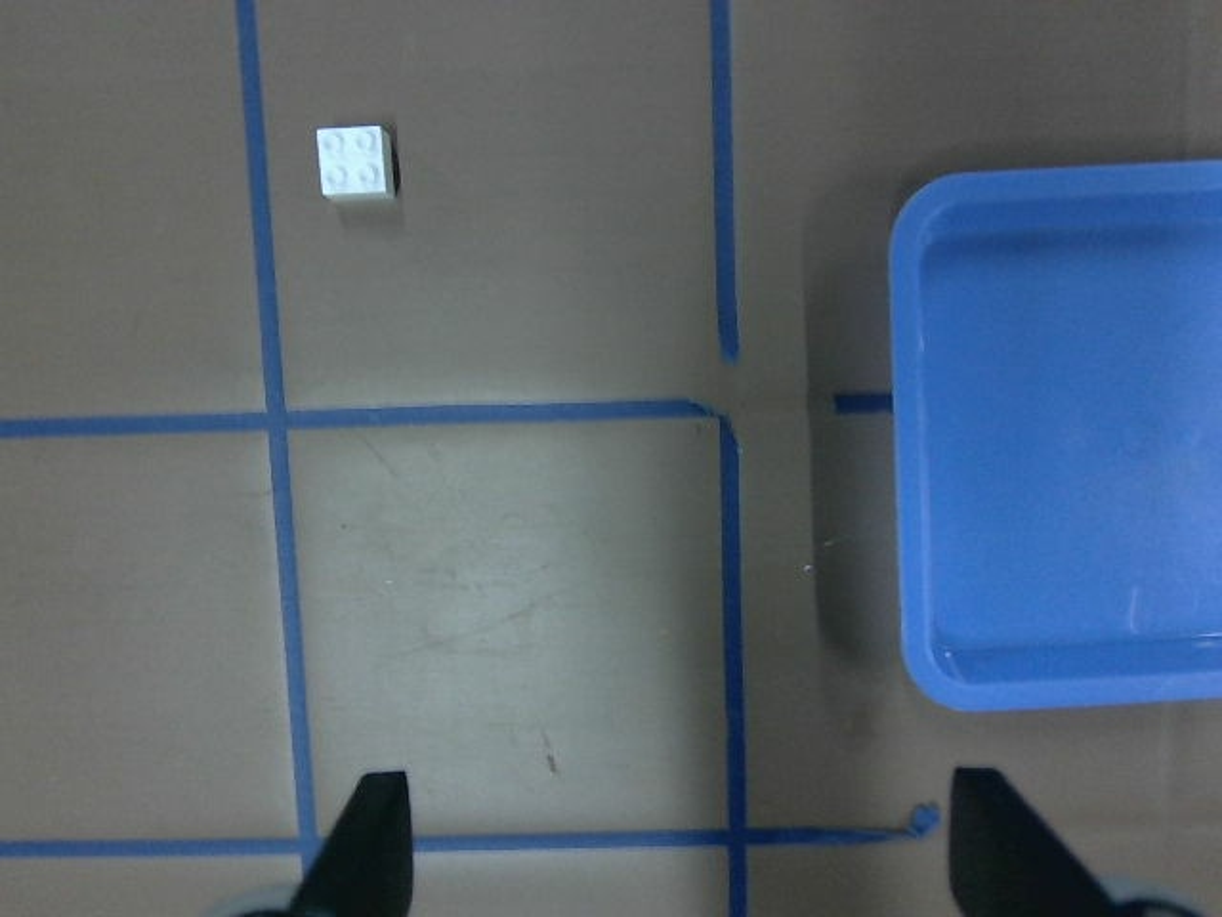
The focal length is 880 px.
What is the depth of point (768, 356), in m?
0.41
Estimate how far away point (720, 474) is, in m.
0.42
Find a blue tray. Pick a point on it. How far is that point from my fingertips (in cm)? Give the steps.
Where the fingertips would meet: pixel (684, 779), depth ~ 16.0 cm
Blue tray: pixel (1058, 291), depth ~ 40.3 cm
Ahead = object depth - fingertip depth = 40.3 - 16.0 = 24.3 cm
Right of the fingertips ~ 18.9 cm
Down from the fingertips ~ -13.4 cm
Straight-line distance = sqrt(ahead**2 + right**2 + down**2) = sqrt(24.3**2 + 18.9**2 + (-13.4)**2) = 33.6 cm
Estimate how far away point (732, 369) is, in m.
0.41
